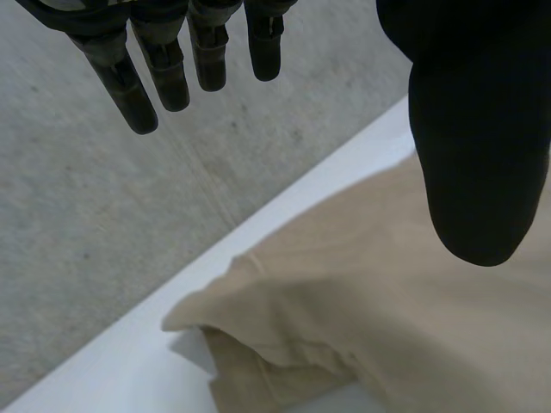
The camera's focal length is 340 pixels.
Operator: Find the real distance, not the image one, between the point at column 182, row 218 and the point at column 94, row 116. [inches]
Robot: 7.6
Operator: what is distance between the point at column 24, row 26 and the point at column 30, row 176
[inches]
Robot: 7.7
Operator: Judge whether the point at column 300, row 180 lies more than 40 in away from the camera.
Robot: no
Operator: Does the point at column 30, row 176 lie farther from the camera than the point at column 392, row 85?
Robot: no
Operator: What distance separates the point at column 94, row 116 from the camera? [inches]
Robot: 18.7
Operator: From this vantage point, how far off is the point at column 24, row 26? [inches]
Robot: 17.1
Operator: Which sits closer to the camera, the point at column 182, row 218 or the point at column 359, row 115, in this frame?
Robot: point at column 182, row 218
